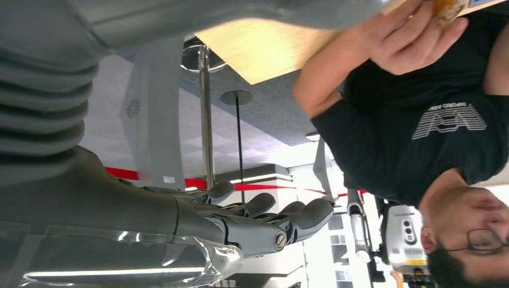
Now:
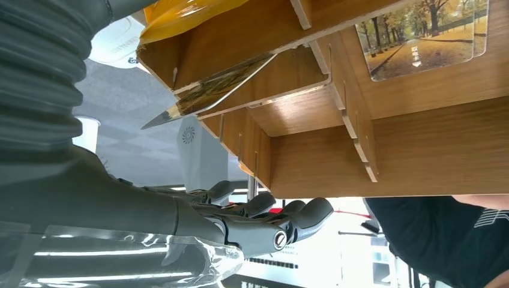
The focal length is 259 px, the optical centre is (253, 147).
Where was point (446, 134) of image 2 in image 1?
out of view
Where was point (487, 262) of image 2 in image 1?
[425, 175]
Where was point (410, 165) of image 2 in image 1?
out of view
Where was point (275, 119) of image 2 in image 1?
out of view
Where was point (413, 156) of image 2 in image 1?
out of view
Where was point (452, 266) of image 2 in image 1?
[398, 185]
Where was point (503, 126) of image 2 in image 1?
out of view
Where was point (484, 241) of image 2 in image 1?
[421, 157]
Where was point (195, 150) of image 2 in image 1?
[142, 125]
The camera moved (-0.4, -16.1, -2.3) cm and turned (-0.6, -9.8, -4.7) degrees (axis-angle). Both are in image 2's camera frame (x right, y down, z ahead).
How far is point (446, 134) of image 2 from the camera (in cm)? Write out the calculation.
Same point in image 1: out of view, so can't triangulate
Depth by eye ≈ 18.3 cm
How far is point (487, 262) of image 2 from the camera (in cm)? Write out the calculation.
Same point in image 1: (425, 175)
Lens distortion: small
Without the rotation = (425, 175) rotated by (0.6, 9.8, 4.7) degrees = (494, 194)
Disparity in y = 194 - 262 = -68 px
Pixels from centre = 194 - 147 = 47 px
Depth = (focal length * move down - pixels from centre * move ahead) / disparity = (259 * (-16.1) - 47 * (-2.3)) / (-68) = (-4169.9 - (-108.1)) / (-68) = -4061.8 / (-68) = 59.7 cm
